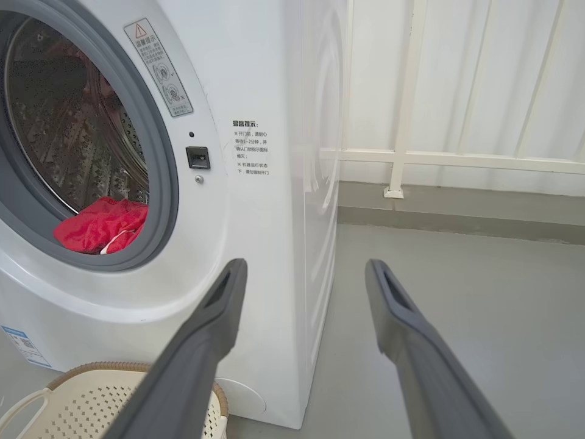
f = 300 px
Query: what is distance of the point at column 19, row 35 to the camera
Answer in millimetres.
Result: Depth: 350 millimetres.
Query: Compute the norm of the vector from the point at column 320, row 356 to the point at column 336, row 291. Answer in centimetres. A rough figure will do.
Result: Roughly 19 centimetres in a straight line.
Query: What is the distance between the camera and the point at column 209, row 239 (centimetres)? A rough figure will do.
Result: It's 32 centimetres away.
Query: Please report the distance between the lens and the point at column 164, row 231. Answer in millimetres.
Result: About 337 millimetres from the camera.
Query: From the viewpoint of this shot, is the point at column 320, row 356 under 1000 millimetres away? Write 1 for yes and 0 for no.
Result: 1
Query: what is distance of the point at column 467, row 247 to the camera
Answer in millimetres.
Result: Estimated at 868 millimetres.
